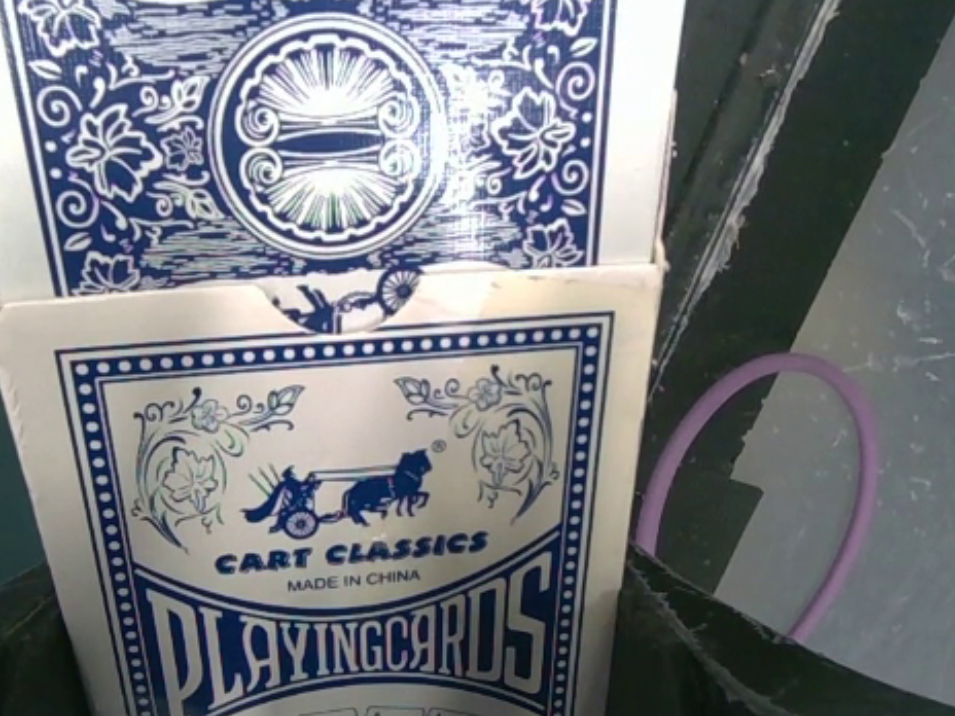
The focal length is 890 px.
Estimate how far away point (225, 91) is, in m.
0.076
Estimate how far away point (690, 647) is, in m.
0.085
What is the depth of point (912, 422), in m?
0.370
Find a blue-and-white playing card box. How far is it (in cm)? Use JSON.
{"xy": [334, 500], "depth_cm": 9.3}
